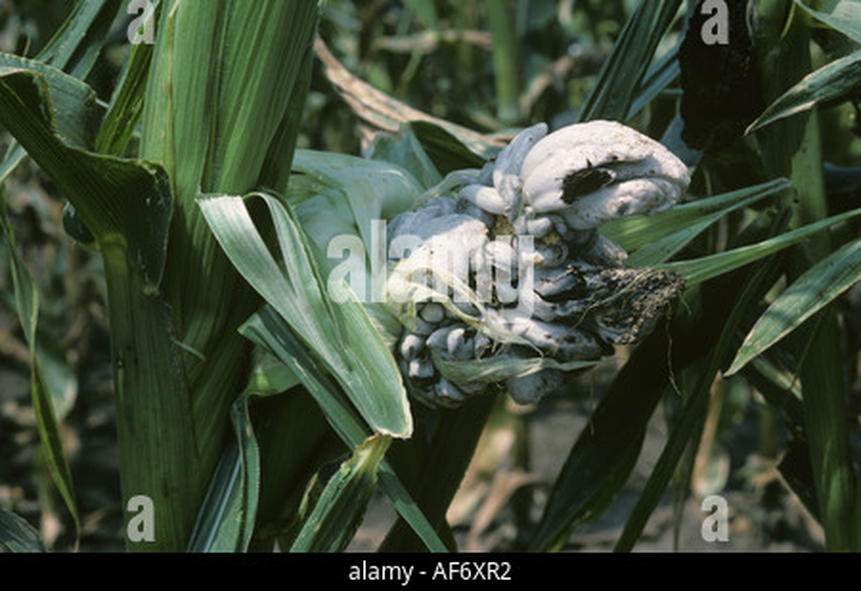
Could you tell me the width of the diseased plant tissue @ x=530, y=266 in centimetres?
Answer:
9.6 cm
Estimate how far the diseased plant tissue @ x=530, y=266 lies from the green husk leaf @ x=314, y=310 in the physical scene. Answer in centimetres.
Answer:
9.4 cm
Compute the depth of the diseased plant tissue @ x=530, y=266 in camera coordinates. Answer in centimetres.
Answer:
64.6 cm
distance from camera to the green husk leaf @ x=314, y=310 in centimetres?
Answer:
64.9 cm
